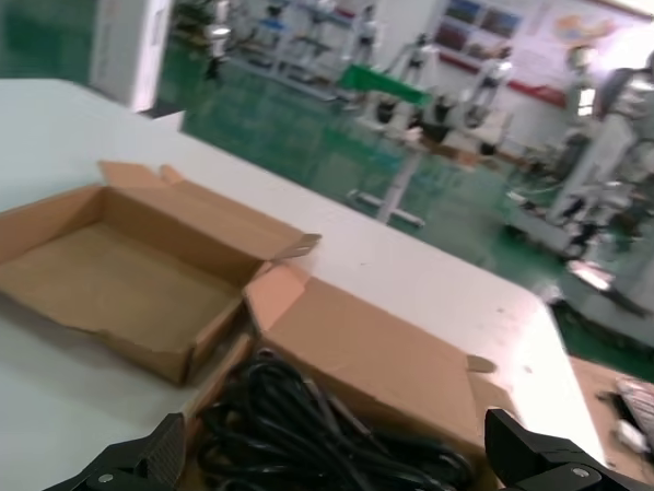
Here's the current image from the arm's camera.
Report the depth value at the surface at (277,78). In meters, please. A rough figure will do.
Its depth is about 5.0 m.
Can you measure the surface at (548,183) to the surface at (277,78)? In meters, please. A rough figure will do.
3.2 m or so.
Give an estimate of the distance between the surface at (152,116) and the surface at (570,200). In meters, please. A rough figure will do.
Best guess: 2.4 m.
